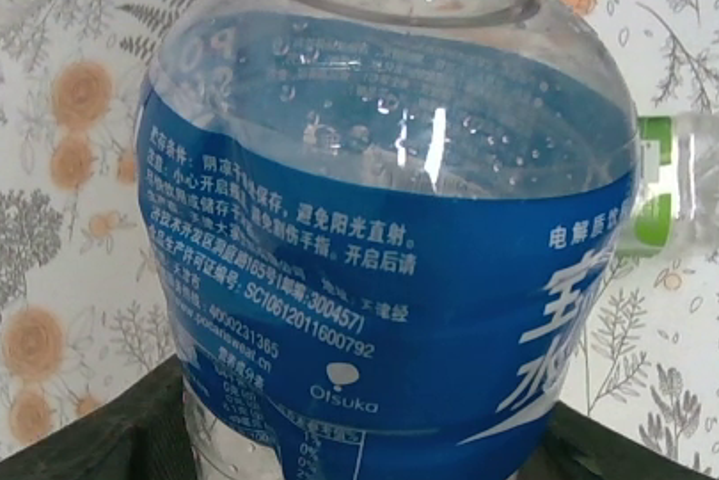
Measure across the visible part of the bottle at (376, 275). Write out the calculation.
Actual span ≈ 5.2 cm
Opposite edges: (162, 275), (600, 275)
Span in the image = 600 - 162 = 438 px
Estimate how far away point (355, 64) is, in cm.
7.2
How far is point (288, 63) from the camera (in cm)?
7.4
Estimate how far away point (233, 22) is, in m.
0.081
